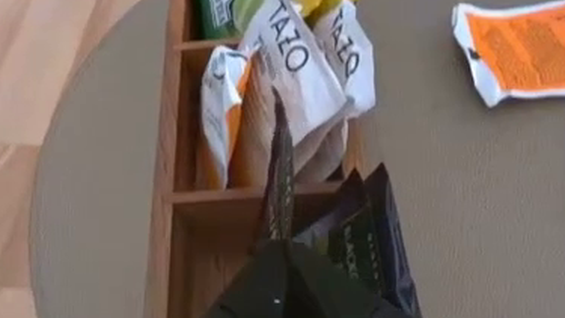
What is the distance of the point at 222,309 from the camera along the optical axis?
70 mm

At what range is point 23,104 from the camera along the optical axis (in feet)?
0.873

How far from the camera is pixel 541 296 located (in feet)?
0.649

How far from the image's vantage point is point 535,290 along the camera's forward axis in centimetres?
19.9

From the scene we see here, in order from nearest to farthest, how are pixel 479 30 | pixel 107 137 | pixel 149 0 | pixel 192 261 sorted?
pixel 192 261, pixel 107 137, pixel 479 30, pixel 149 0

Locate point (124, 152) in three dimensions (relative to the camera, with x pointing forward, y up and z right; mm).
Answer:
(244, 3, -81)

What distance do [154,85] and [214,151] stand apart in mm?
99

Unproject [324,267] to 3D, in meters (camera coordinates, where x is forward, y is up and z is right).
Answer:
(0.090, -0.020, 0.008)

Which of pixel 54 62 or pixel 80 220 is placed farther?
pixel 54 62

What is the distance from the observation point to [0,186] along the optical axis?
237 millimetres

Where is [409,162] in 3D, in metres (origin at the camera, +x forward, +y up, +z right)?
(0.234, -0.002, 0.058)

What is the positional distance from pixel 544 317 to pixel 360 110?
112mm

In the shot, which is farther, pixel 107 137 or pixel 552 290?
pixel 107 137

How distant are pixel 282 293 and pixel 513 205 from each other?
0.173 m

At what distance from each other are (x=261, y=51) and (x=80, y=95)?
130 millimetres

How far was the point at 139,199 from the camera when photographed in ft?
0.752

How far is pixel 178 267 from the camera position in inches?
6.54

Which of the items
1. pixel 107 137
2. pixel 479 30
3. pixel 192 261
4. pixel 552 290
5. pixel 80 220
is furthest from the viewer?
pixel 479 30

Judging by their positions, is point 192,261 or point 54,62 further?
point 54,62

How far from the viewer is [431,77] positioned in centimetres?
26.0

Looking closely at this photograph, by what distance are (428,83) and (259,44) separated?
106 mm

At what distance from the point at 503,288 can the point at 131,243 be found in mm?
159

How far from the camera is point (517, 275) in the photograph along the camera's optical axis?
20.3 centimetres
